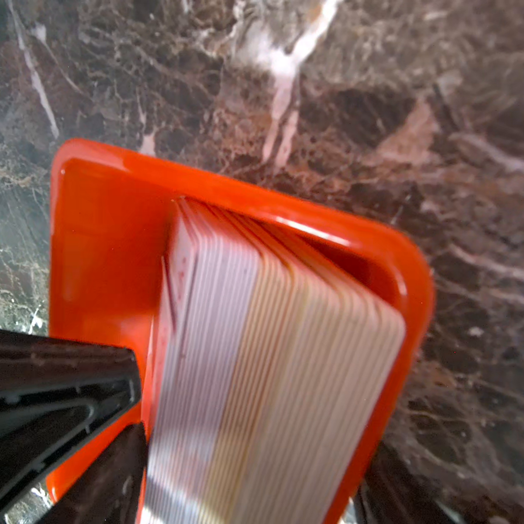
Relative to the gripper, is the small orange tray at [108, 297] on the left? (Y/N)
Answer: Y
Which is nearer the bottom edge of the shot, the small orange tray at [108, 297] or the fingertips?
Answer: the fingertips
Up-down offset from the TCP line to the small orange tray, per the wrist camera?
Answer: 3.5 centimeters up
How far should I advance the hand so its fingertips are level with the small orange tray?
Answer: 2.5 centimeters
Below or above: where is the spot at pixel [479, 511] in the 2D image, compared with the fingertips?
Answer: below
